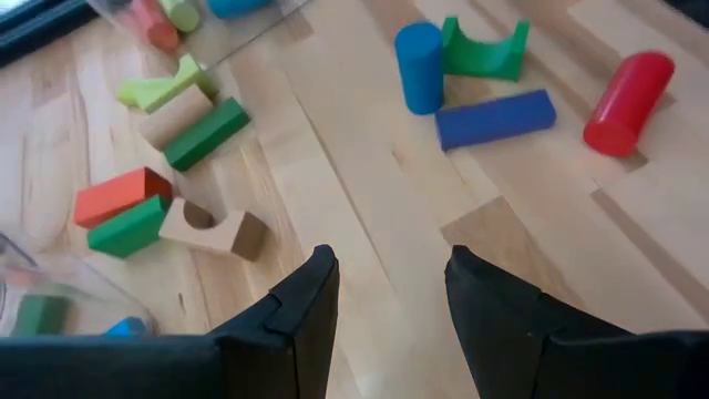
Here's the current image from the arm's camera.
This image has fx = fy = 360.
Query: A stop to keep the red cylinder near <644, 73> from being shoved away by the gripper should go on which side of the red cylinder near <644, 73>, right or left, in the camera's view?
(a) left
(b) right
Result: b
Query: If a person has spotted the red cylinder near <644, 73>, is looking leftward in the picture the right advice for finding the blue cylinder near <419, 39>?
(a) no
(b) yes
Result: b
